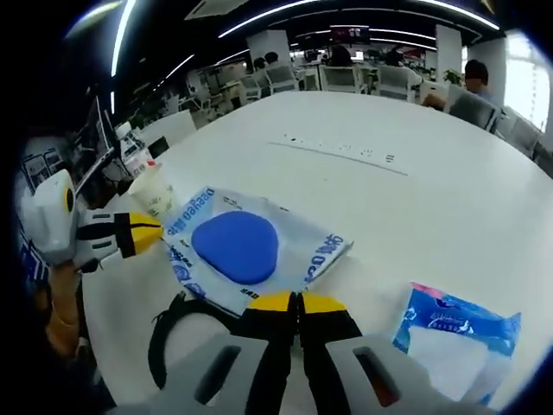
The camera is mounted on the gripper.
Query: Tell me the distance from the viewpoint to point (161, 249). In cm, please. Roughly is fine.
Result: Measured from the camera, point (161, 249) is 22 centimetres away.
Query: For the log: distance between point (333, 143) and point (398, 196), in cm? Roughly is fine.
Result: The distance from point (333, 143) to point (398, 196) is 18 centimetres.
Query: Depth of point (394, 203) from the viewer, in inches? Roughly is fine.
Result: The estimated depth of point (394, 203) from the camera is 8 inches.
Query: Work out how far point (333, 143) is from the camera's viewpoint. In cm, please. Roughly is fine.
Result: Relative to the camera, point (333, 143) sits at a depth of 34 centimetres.
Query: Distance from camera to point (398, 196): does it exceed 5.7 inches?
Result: yes
